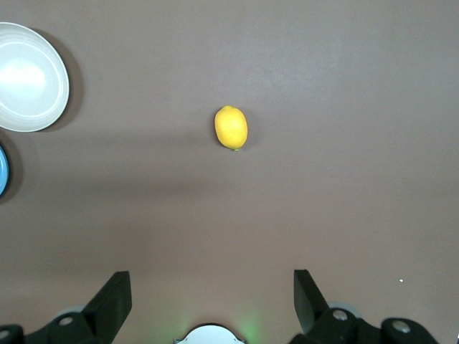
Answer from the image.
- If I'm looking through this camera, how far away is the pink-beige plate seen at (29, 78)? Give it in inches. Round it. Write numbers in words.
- Twenty-two inches
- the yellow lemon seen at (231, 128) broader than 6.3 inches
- No
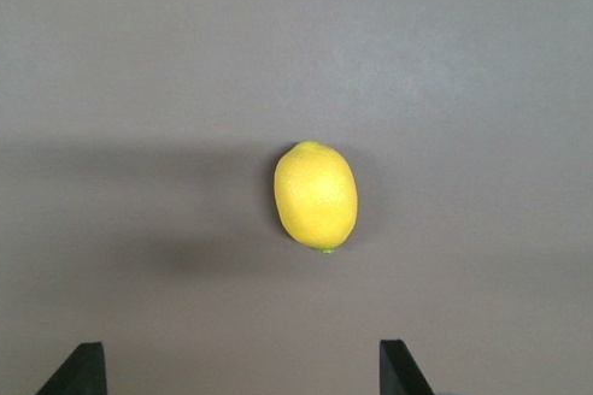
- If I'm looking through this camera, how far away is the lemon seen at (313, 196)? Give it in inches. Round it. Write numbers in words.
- Fourteen inches
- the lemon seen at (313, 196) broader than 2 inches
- Yes
